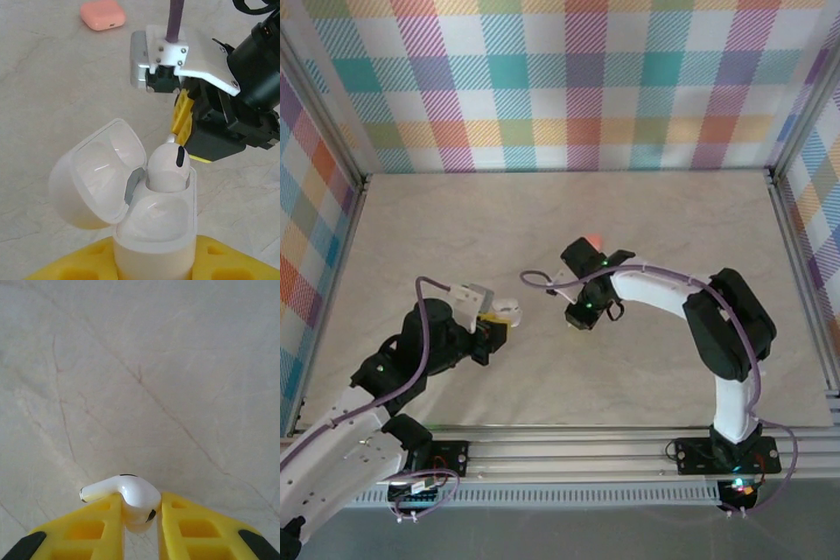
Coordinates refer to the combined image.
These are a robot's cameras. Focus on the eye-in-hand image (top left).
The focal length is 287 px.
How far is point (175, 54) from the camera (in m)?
0.185
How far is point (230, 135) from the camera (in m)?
0.243
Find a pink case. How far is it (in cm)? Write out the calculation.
Location: (101, 14)
Opposite edges: (81, 18), (124, 12)
Size in pixels = √((124 - 81)² + (18 - 12)²) = 43 px
Actual size ≈ 5.9 cm
Distance = focal length × actual size / size in pixels = 287 × 5.9 / 43 = 39.4 cm
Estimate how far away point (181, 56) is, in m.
0.186
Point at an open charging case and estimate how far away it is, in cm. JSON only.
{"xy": [155, 219], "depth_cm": 7.2}
